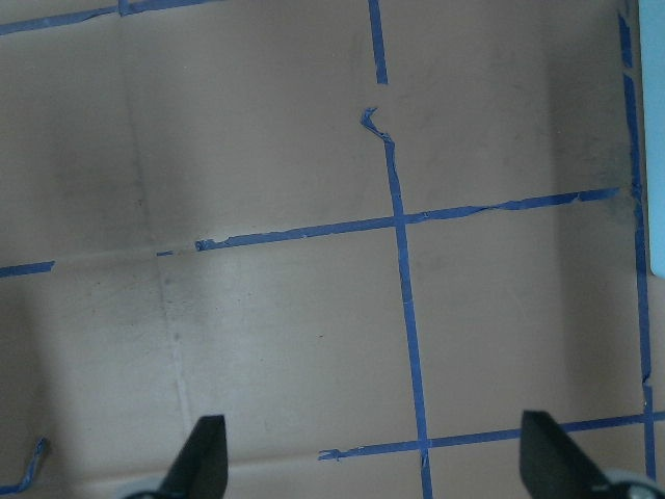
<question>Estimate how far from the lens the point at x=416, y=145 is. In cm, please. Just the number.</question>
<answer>47.6</answer>
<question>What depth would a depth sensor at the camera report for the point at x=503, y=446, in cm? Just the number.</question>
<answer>51.1</answer>
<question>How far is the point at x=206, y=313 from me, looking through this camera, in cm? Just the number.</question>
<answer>49.9</answer>
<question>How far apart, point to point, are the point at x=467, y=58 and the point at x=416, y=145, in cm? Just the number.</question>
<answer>9.5</answer>
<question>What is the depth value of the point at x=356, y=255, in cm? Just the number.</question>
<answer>48.9</answer>
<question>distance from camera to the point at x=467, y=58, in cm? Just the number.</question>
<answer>46.5</answer>
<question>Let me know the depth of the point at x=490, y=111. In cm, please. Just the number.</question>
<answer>47.1</answer>
